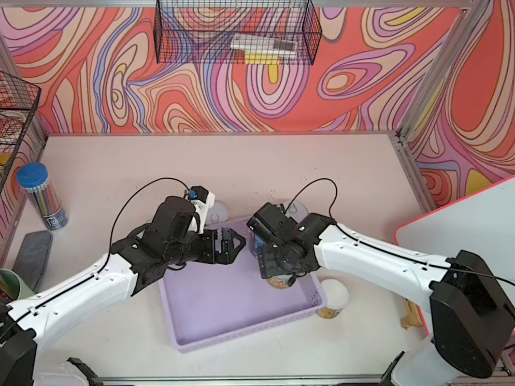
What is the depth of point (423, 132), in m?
1.173
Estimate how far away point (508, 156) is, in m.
0.841
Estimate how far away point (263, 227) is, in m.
0.703
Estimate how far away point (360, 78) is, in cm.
111.5
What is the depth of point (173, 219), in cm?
62.0
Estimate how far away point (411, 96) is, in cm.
116.0
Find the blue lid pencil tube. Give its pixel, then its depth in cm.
(56, 217), 97.1 cm
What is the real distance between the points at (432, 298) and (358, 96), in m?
0.827
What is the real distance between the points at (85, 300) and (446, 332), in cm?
45.0
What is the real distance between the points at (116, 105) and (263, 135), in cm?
48.2
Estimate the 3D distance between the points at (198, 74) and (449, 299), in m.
0.847
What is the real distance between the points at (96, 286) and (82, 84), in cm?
75.6
